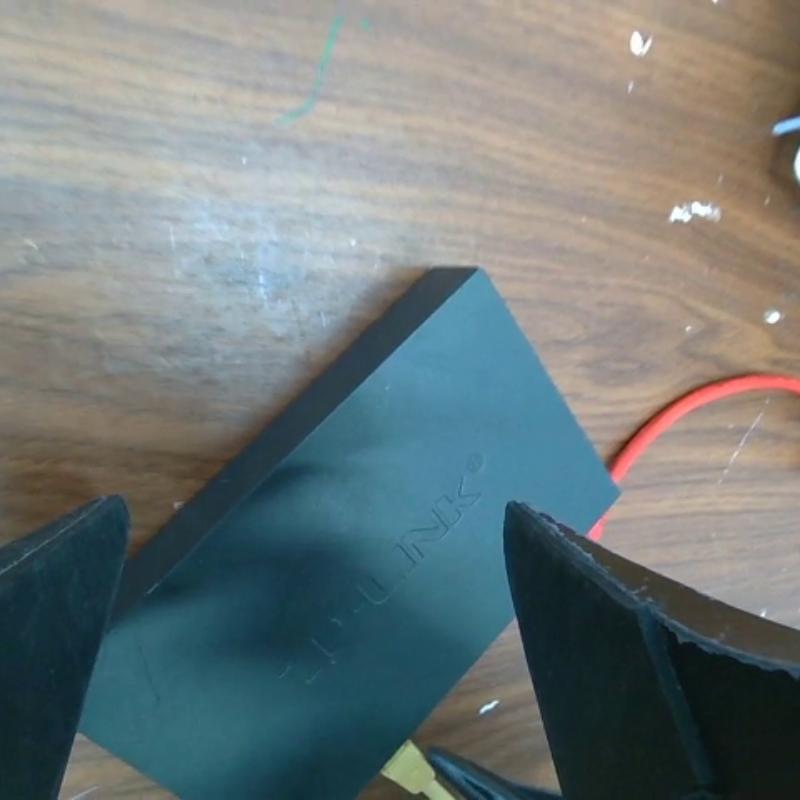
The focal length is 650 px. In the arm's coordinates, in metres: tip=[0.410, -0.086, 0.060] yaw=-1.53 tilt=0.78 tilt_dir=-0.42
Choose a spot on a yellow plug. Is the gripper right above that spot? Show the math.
Yellow plug: at (407, 767)
Where the gripper would land: (282, 487)
Error right in the image ~ 0.048 m
Error up in the image ~ -0.107 m
Image right, in the arm's axes = (cos(yaw), sin(yaw)) = (cos(-1.53), sin(-1.53)) = (0.041, -0.999)
Image up, in the arm's axes = (-sin(yaw), cos(yaw)) = (0.999, 0.041)
Move = error right * image right + error up * image up = 0.048 * (0.041, -0.999) + (-0.107) * (0.999, 0.041) = (-0.105, -0.052) m
Goal = tip + move = (0.410, -0.086) + (-0.105, -0.052) = (0.305, -0.138) m
Length of the move = sqrt((-0.105)**2 + (-0.052)**2) = 0.117 m
Lined up (within 0.02 m)? 0.117 >= 0.02, so no
